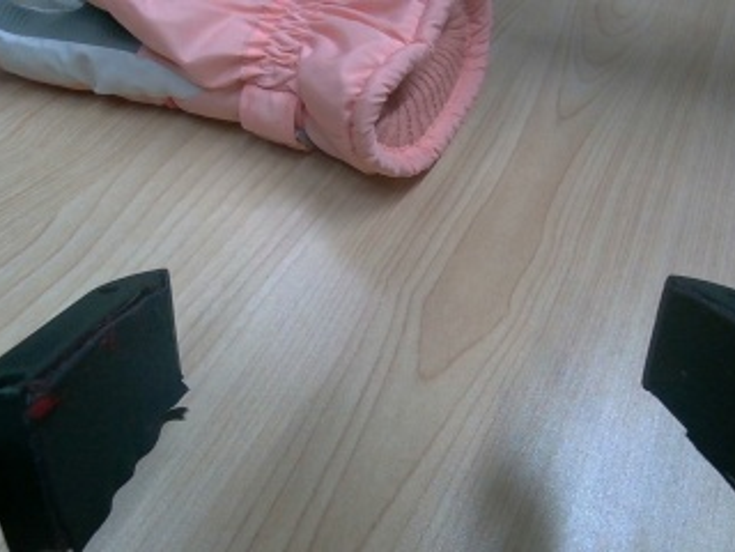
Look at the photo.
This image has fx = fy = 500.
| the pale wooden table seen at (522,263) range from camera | 155 millimeters. |
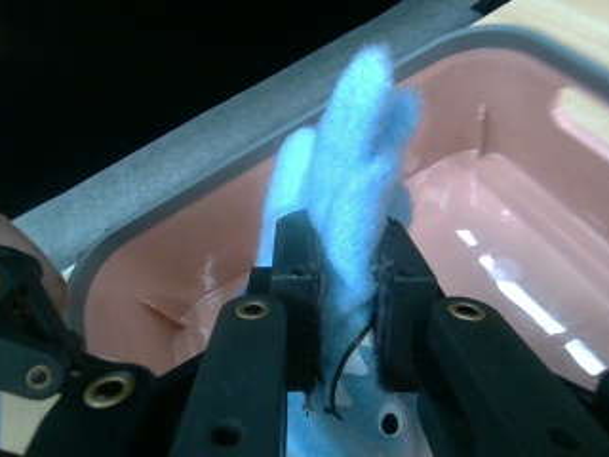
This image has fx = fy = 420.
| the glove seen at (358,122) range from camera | 87 millimeters. |
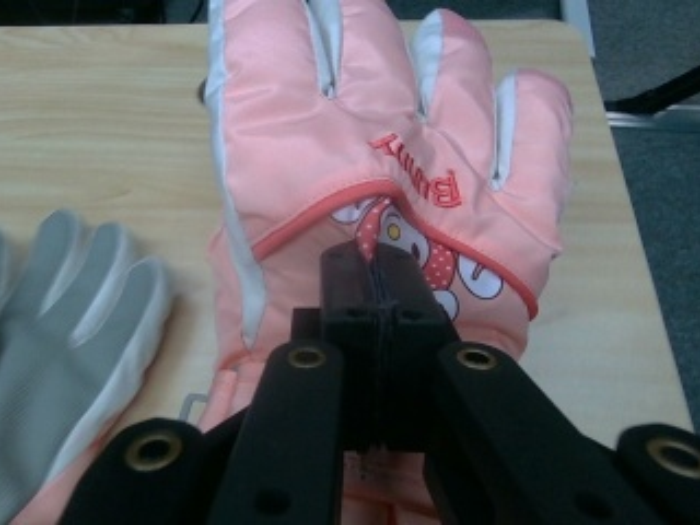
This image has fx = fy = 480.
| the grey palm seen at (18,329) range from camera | 203 millimeters. |
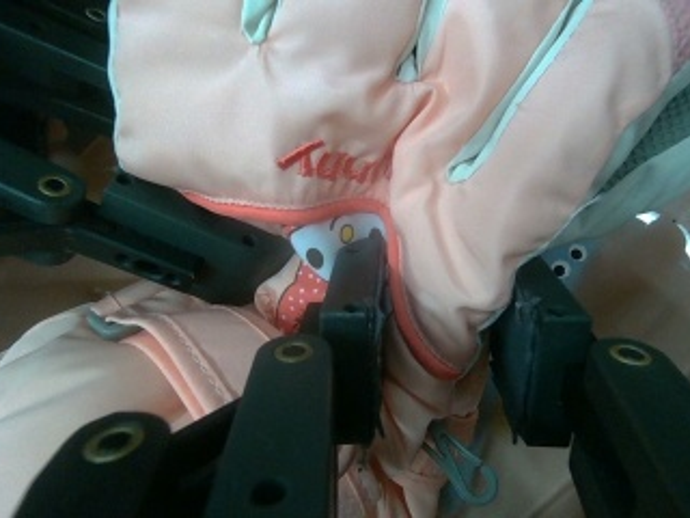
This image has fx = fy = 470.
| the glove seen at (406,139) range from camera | 78 millimeters. |
